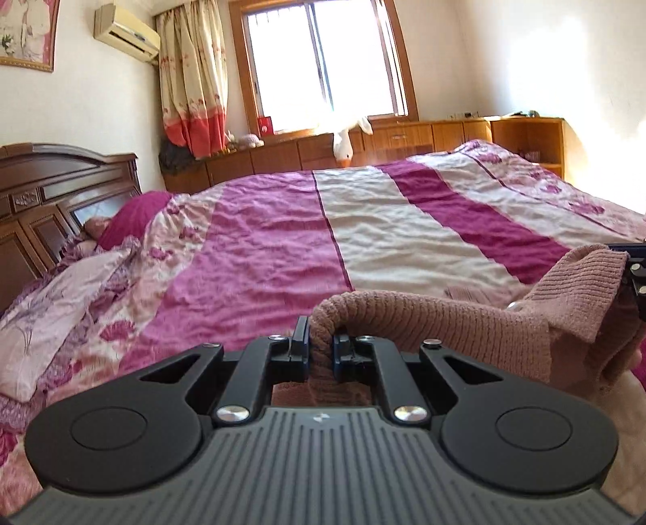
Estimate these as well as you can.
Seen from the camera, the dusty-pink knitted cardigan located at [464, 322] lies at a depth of 14 centimetres.
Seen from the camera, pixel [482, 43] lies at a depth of 215 centimetres.
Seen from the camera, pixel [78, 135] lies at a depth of 119 centimetres.
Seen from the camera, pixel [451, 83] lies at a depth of 254 centimetres.
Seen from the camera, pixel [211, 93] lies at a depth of 226 centimetres.
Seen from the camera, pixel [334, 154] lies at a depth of 226 centimetres.
